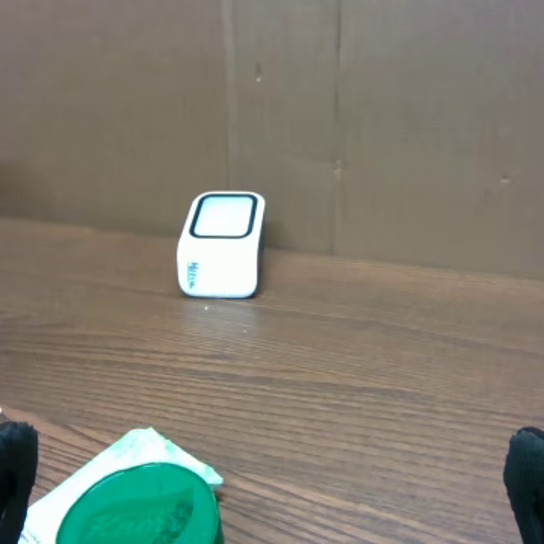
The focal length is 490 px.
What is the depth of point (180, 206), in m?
0.723
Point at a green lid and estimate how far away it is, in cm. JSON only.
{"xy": [148, 505], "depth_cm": 20.9}
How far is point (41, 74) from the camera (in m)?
0.722
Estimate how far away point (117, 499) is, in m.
0.212
